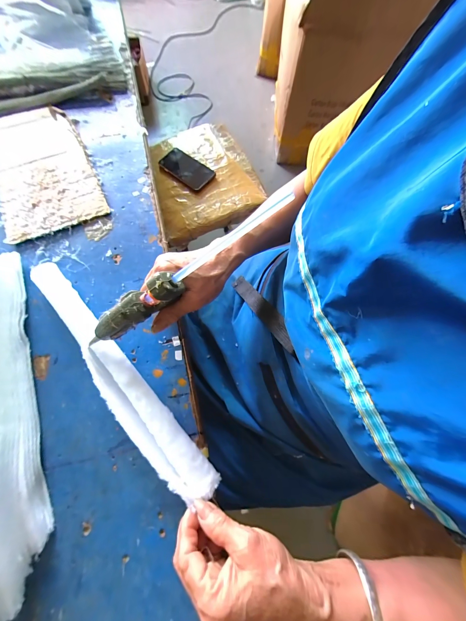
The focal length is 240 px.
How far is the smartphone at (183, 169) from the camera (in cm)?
67.7
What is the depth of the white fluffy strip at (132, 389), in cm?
27.3
